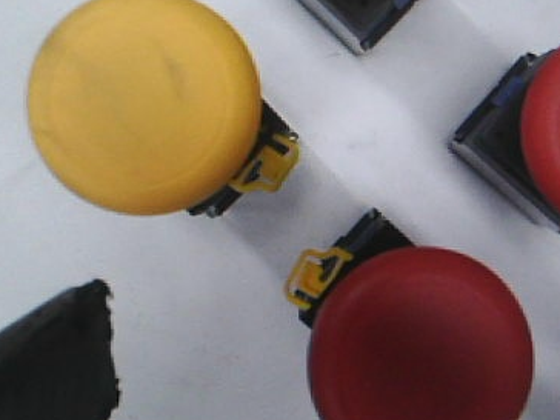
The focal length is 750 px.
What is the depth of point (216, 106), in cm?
12.5
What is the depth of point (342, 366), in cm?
12.4
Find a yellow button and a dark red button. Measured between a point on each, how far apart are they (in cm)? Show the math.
Yellow button: pixel (145, 105), depth ≈ 12.5 cm
Dark red button: pixel (422, 348), depth ≈ 12.4 cm
Gap in the image plane ≈ 6.1 cm
Depth gap = 12.5 − 12.4 = 0.1 cm
Total distance = √(gap in the image plane² + depth gap²) = √(6.1² + 0.1²) = 6.1 cm
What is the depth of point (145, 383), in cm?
19.5
